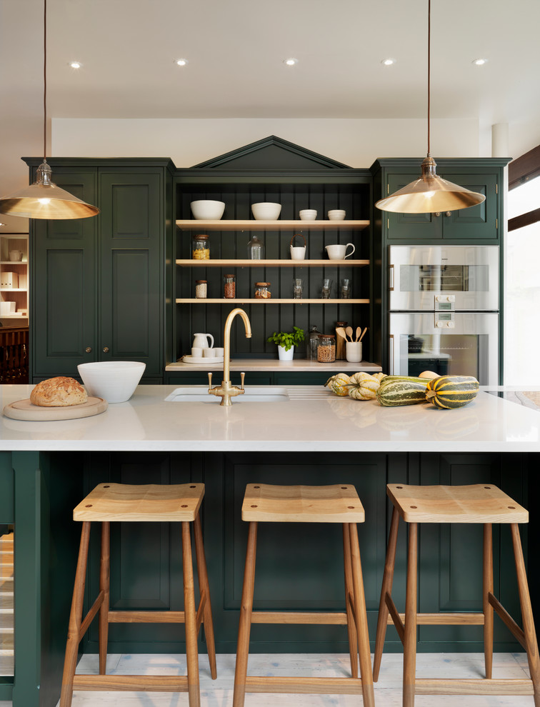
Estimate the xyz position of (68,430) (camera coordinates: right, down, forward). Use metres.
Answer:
(-0.61, 0.23, 1.59)

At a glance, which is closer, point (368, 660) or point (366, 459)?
point (368, 660)

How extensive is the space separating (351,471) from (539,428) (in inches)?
25.7

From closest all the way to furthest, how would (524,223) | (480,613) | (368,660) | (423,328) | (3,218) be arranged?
(368,660) → (480,613) → (423,328) → (524,223) → (3,218)

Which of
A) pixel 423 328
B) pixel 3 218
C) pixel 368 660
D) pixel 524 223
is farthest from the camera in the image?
pixel 3 218

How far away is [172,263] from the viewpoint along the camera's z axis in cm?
374

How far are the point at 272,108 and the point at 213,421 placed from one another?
292cm

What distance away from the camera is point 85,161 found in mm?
3531

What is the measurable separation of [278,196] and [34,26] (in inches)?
75.6

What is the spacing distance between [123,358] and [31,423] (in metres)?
1.92

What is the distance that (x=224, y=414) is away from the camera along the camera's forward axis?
1.88 metres

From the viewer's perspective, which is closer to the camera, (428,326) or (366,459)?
(366,459)

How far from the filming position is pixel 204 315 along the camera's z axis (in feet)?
13.6

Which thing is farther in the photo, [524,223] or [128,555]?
[524,223]

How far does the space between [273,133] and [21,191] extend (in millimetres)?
2541

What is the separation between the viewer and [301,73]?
3.29 metres

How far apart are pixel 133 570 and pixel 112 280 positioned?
2.17m

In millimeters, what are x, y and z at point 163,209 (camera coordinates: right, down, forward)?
(-724, -976, 3555)

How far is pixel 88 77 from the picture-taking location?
334 cm

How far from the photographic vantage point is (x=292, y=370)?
357 cm

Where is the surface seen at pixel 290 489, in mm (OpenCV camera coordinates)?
(66, 438, 1688)

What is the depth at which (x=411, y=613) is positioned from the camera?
1525 millimetres

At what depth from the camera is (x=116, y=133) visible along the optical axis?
4.05 m
